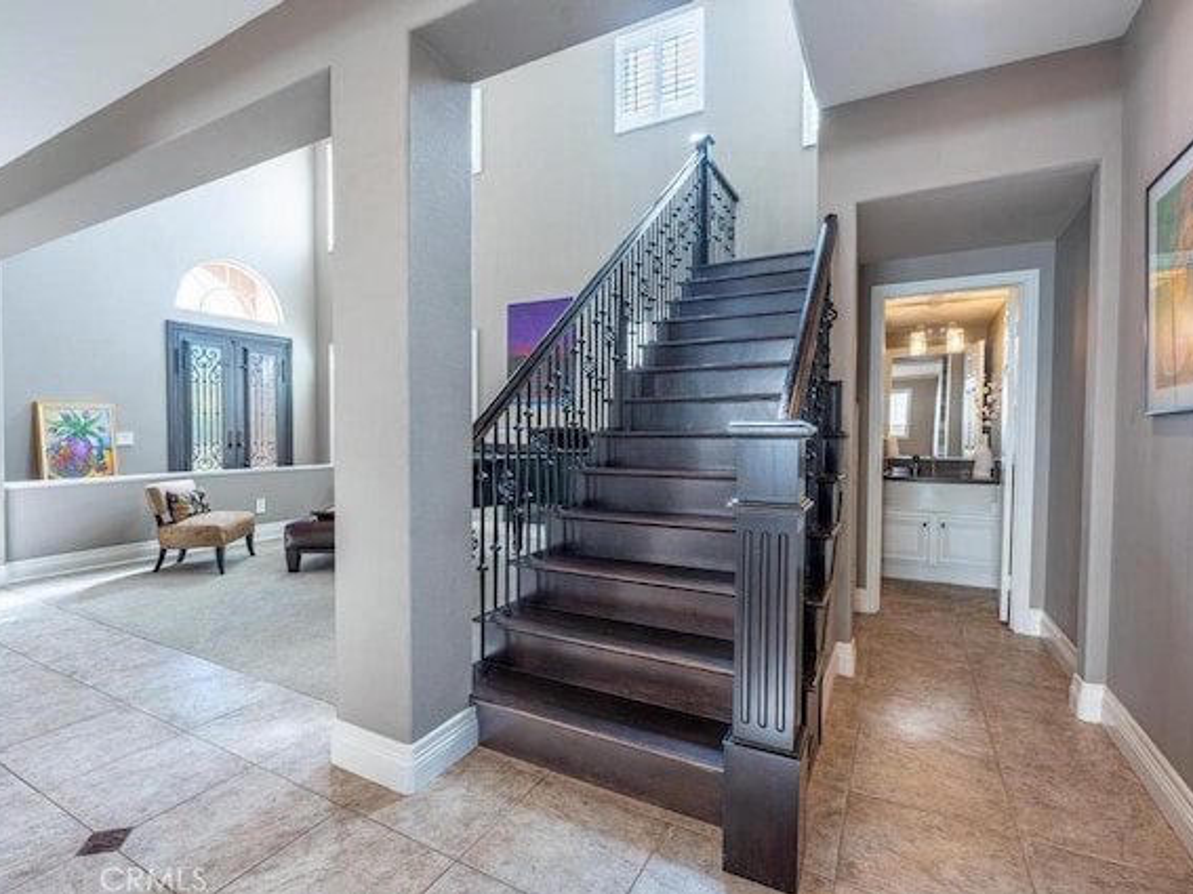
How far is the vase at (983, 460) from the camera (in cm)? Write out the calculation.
Opposite edges: (985, 435), (981, 480)
True span ~ 36.4 cm
Apparent span = sqrt((985 - 981)**2 + (480 - 435)**2) = 45 px
Focal length ~ 590 px
Distance = focal length * true span / apparent span = 590 * 36.4 / 45 = 477.2 cm
